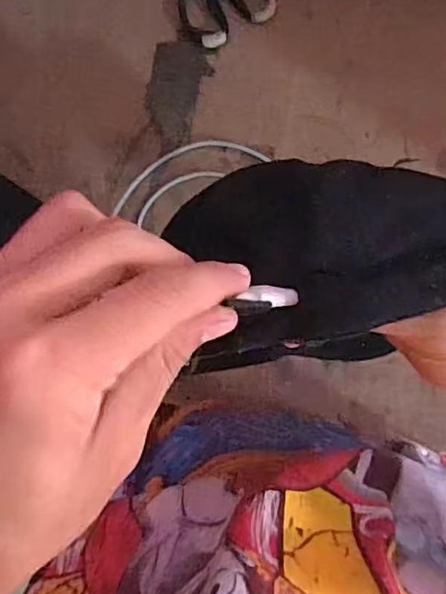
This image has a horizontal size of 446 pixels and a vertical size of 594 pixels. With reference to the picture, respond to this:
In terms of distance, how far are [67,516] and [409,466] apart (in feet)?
0.86

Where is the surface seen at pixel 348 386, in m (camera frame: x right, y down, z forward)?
(0.120, 0.082, 0.569)

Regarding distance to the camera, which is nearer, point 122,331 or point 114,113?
point 122,331

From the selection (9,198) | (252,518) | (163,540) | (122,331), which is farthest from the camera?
(9,198)

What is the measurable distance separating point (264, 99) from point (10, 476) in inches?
19.67

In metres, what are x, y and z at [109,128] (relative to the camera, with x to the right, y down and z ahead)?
(-0.119, -0.179, 0.591)

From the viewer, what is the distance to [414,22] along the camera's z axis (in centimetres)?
59.2

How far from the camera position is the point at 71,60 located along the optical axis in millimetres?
601

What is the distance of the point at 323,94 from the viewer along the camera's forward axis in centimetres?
58.2

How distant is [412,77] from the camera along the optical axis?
591 mm

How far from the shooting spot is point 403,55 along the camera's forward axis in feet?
1.94

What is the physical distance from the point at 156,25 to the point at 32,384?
53.8 centimetres

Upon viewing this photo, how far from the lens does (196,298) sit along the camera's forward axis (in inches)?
7.47

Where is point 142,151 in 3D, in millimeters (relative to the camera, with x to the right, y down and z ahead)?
(-84, -152, 585)

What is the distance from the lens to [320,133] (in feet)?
1.91

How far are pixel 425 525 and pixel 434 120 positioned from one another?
40.2 cm

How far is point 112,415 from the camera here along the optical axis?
189 millimetres

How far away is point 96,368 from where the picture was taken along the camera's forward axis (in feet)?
0.55

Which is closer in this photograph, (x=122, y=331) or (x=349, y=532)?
(x=122, y=331)

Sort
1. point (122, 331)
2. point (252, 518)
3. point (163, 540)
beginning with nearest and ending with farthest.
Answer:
point (122, 331)
point (252, 518)
point (163, 540)

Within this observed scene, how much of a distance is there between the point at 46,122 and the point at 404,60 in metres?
0.39

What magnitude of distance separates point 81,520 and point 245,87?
0.49 m

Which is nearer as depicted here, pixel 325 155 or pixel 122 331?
pixel 122 331
